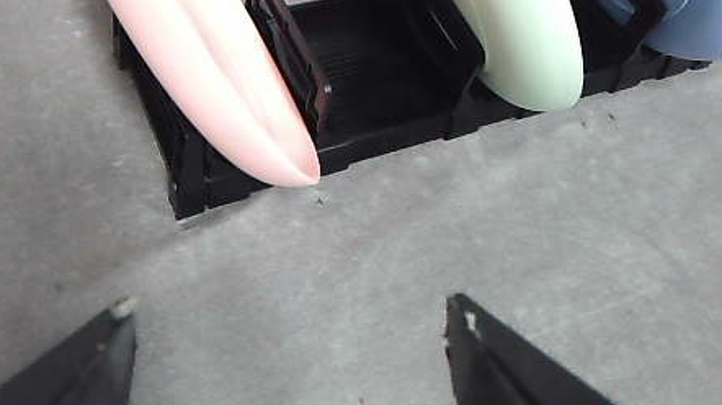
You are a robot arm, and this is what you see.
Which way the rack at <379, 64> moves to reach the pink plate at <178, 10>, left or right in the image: left.
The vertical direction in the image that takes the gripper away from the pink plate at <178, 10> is down.
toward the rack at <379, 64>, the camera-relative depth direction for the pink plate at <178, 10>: farther
